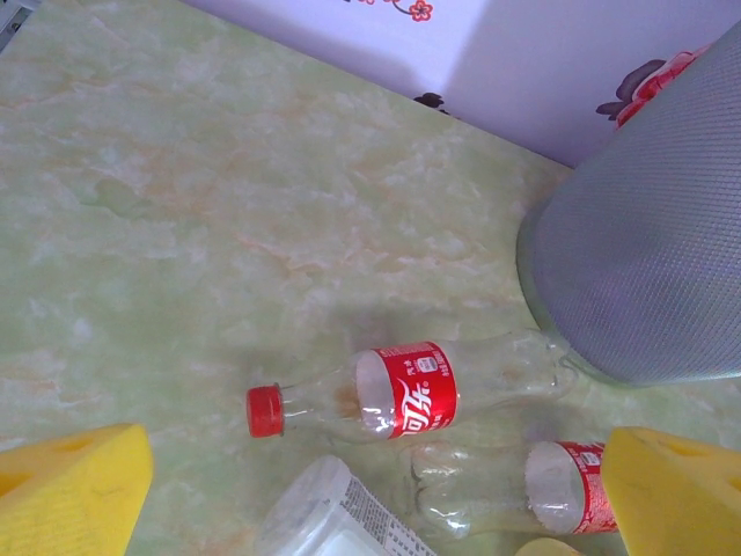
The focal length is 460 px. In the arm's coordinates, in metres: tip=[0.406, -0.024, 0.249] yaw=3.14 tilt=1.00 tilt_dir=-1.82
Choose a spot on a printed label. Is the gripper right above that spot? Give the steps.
Printed label: at (420, 373)
Going straight down, the gripper lands at: (247, 467)
Gap right in the image ≈ 0.095 m
Gap up in the image ≈ 0.056 m
Image right, in the arm's axes = (cos(yaw), sin(yaw)) = (cos(3.14), sin(3.14)) = (-1.000, 0.002)
Image up, in the arm's axes = (-sin(yaw), cos(yaw)) = (-0.002, -1.000)
Move = gap right × image right + gap up × image up = 0.095 × (-1.000, 0.002) + 0.056 × (-0.002, -1.000) = (-0.095, -0.056) m
New position = tip + move = (0.406, -0.024) + (-0.095, -0.056) = (0.311, -0.080) m
Distance to move = √((-0.095)² + (-0.056)²) = 0.110 m
Lined up (within 0.02 m)? 0.110 ≥ 0.02, so no
